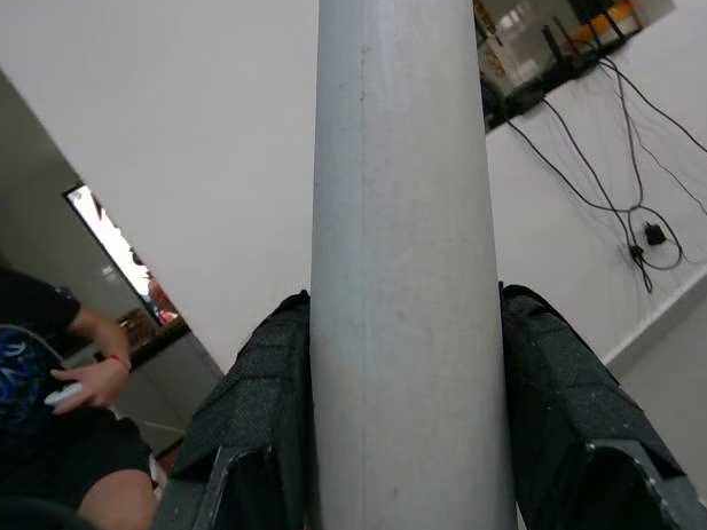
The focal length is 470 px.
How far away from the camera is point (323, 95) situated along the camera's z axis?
0.276 ft

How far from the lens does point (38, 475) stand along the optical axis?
2.986ft

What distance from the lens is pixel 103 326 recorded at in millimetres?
1022

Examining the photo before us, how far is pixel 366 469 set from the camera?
69 mm

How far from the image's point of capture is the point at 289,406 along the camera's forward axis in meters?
0.069

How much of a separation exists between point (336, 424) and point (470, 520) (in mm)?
25

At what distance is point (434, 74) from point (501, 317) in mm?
44

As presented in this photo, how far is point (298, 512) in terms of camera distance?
7.0 cm

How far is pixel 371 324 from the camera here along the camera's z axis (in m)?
0.071

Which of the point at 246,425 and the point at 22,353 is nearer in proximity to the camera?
the point at 246,425

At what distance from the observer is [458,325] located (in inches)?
2.81

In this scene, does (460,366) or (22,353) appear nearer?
(460,366)

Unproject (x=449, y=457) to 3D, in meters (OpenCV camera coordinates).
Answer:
(0.014, 0.028, 0.068)

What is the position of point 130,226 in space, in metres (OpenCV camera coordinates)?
(-0.467, -0.081, 0.967)

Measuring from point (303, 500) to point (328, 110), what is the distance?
0.065 m

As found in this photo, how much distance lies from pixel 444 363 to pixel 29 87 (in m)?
1.120

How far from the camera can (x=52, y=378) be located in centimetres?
94.3

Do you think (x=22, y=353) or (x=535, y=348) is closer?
(x=535, y=348)

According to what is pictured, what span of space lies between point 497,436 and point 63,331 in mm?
1104

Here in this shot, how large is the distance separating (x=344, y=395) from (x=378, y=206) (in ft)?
0.098

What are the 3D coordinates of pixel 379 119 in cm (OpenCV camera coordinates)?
(0.4, -2.4, 7.5)
